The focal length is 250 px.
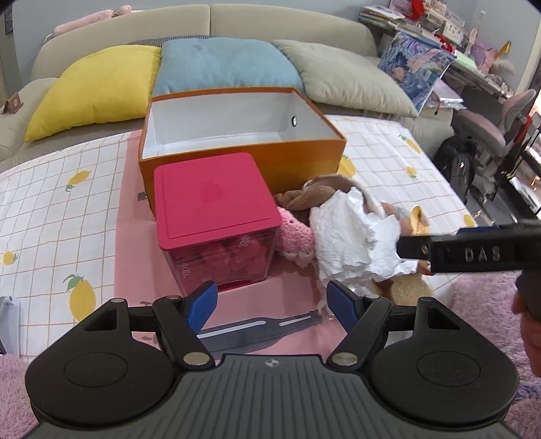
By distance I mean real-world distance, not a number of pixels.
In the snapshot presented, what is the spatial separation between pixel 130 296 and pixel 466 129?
171.3cm

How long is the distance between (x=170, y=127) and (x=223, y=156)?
244mm

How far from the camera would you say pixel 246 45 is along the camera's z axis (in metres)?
0.64

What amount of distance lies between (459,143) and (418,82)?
0.34m

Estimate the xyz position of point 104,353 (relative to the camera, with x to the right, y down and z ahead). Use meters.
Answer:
(-0.048, 0.037, 0.054)

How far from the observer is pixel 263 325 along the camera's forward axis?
0.921 ft

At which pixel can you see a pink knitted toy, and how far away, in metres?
(294,240), 0.274 metres

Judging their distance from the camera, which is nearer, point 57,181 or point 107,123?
point 57,181

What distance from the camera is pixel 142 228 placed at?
34.2cm

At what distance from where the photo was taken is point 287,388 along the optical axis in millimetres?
50

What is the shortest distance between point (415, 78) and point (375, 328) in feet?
3.43

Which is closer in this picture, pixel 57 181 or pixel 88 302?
pixel 88 302

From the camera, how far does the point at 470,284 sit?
10.92 inches

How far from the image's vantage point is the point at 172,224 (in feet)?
0.71

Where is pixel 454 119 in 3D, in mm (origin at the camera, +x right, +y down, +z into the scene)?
(1112, -647, 1131)

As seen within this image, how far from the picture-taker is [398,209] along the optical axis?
0.34 metres

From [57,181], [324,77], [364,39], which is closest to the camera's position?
[57,181]

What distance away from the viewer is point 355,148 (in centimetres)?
54.9

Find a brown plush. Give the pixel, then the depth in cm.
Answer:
[314, 199], 29.9 cm

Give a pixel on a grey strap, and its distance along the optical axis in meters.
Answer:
(257,329), 0.276 meters

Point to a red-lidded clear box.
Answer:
(213, 203)
